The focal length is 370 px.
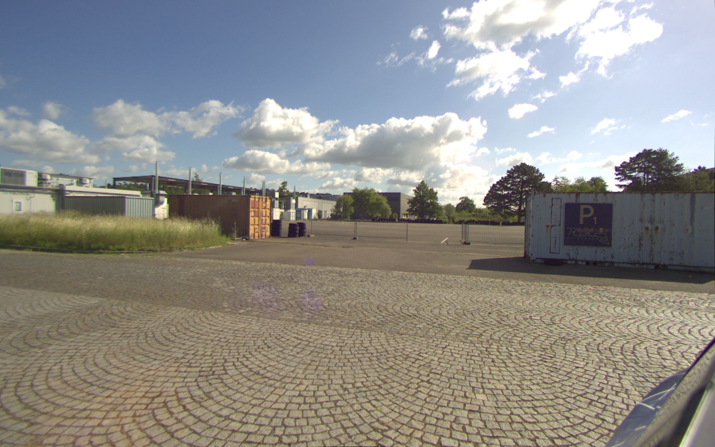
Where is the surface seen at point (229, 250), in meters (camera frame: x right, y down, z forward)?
(-5.22, 1.25, 15.65)

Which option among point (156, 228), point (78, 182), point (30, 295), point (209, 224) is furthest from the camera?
point (78, 182)

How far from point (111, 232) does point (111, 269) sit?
22.8 feet

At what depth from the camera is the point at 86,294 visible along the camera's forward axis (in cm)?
672

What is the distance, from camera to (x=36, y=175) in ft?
132

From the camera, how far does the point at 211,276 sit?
899 centimetres

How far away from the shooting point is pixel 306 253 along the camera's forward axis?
14837 millimetres

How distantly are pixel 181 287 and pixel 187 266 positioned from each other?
11.8 feet

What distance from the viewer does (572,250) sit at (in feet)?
43.9

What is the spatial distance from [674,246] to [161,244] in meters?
19.2

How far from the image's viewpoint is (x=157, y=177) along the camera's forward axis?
62274mm

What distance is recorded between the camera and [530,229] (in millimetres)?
15041

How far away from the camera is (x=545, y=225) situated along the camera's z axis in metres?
13.7

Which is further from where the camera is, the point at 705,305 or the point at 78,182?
the point at 78,182

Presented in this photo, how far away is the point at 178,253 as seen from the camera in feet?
47.3

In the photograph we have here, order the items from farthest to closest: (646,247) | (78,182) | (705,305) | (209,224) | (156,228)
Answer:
(78,182) > (209,224) > (156,228) > (646,247) > (705,305)

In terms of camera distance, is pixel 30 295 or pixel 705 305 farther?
pixel 705 305

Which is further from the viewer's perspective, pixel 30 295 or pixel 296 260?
pixel 296 260

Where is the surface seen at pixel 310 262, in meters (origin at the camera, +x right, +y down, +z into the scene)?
(-1.41, 1.39, 12.45)

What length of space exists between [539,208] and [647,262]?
148 inches

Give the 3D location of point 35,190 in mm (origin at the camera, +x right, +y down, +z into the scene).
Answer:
(-34450, -2991, 40175)

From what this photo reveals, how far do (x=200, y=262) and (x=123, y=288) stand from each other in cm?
459

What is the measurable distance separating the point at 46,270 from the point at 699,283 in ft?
54.4
